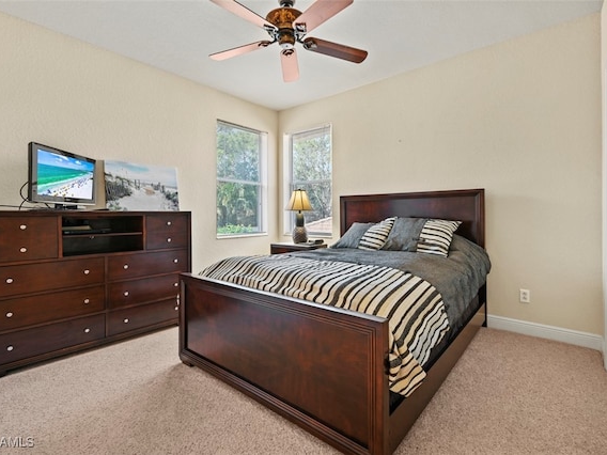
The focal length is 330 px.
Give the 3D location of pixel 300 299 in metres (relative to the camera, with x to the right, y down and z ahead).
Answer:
(-0.01, 0.37, 1.67)

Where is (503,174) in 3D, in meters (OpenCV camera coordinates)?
(1.83, -0.48, 2.98)

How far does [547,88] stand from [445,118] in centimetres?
84

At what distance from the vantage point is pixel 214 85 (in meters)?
3.93

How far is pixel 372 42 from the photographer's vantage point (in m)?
2.94

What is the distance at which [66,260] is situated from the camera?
2469 millimetres

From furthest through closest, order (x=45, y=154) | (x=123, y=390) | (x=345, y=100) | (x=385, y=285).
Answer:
1. (x=345, y=100)
2. (x=45, y=154)
3. (x=123, y=390)
4. (x=385, y=285)

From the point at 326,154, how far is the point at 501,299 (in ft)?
8.68

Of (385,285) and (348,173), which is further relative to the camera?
(348,173)

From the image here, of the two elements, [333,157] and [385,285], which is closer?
[385,285]

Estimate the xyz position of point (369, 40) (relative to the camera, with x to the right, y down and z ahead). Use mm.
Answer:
(586, -1670, 2904)

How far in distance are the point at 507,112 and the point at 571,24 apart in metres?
0.77

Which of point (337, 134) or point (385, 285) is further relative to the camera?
point (337, 134)

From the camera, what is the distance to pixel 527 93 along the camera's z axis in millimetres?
2859

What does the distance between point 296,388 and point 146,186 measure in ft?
8.69

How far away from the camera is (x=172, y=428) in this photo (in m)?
1.64

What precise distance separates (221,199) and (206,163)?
1.61ft

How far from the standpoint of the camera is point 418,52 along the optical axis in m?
3.15

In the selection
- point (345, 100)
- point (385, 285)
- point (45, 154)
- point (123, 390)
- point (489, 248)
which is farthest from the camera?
point (345, 100)

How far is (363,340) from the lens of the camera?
1.34 m

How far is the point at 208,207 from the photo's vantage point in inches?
158

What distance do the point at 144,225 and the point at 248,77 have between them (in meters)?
2.01

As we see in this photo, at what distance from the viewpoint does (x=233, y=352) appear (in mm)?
1967
